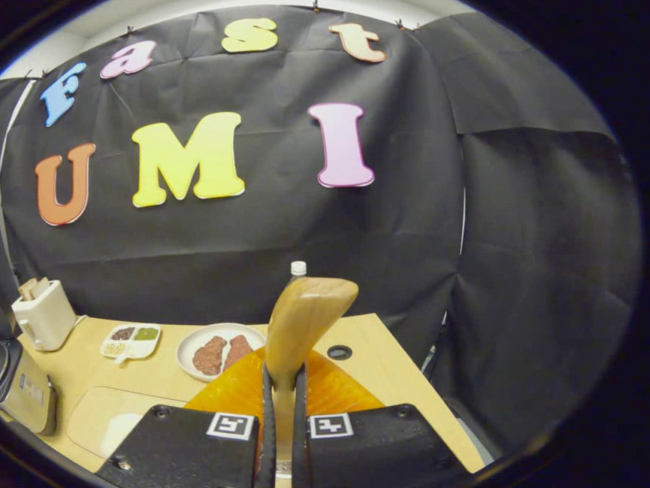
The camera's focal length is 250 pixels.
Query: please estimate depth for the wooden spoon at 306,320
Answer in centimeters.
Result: The wooden spoon at 306,320 sits about 8.7 centimeters away.
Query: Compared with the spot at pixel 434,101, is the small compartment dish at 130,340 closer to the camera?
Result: Yes.
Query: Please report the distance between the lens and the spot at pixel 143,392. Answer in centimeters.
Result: The spot at pixel 143,392 sits about 27.6 centimeters away.
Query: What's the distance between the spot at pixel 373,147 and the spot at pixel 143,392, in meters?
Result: The distance is about 0.901 meters.
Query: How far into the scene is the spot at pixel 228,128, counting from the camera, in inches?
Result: It's 23.4 inches away.
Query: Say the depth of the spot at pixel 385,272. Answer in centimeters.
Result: Estimated at 79.2 centimeters.
